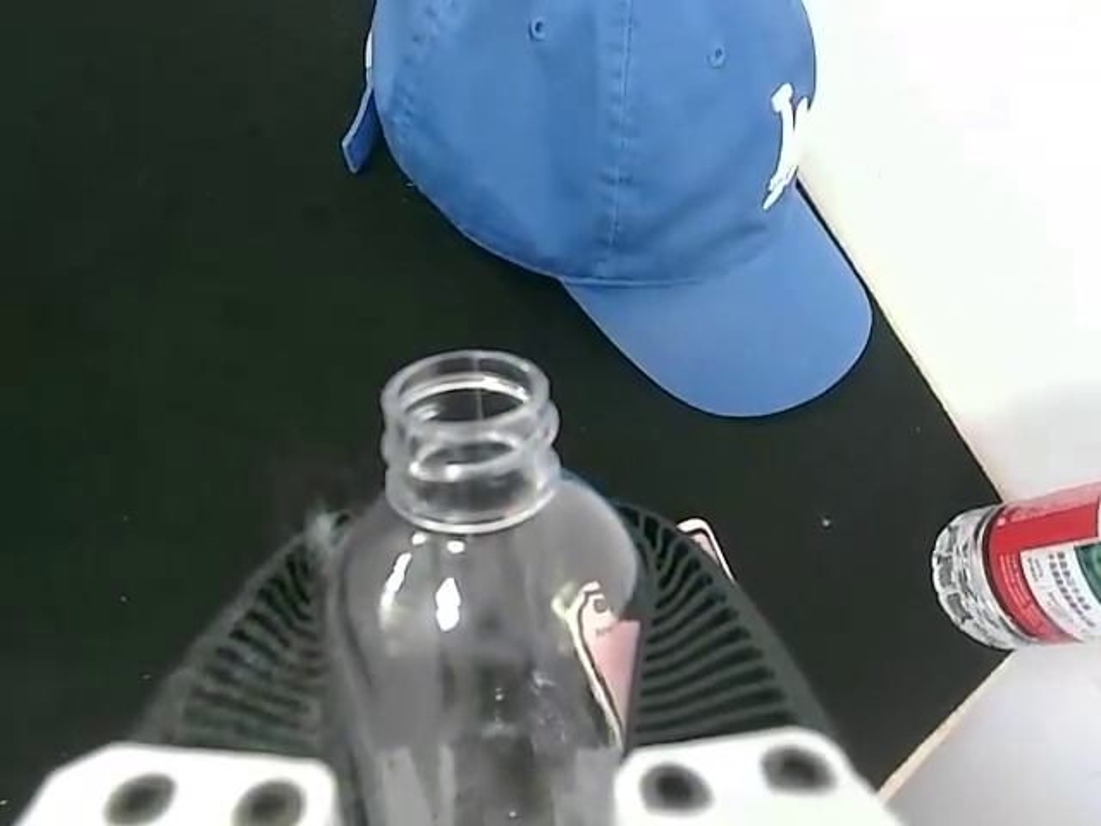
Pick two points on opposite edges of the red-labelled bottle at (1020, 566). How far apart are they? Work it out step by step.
Actual size ≈ 5.7 cm
Edge pixels: (1012, 503), (1030, 644)
Size in the image = √((1030 − 1012)² + (644 − 503)²) = 142 px
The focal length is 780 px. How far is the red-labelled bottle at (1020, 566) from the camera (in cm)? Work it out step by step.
Distance from the camera = focal length × actual size ÷ size in the image = 780 × 5.7 ÷ 142 = 31.3 cm
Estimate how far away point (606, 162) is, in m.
0.275
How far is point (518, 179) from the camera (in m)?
0.288
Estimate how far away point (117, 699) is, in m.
0.240
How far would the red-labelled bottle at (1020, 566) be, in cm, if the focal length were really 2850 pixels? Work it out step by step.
Distance from the camera = focal length × actual size ÷ size in the image = 2850 × 5.7 ÷ 142 = 114.4 cm
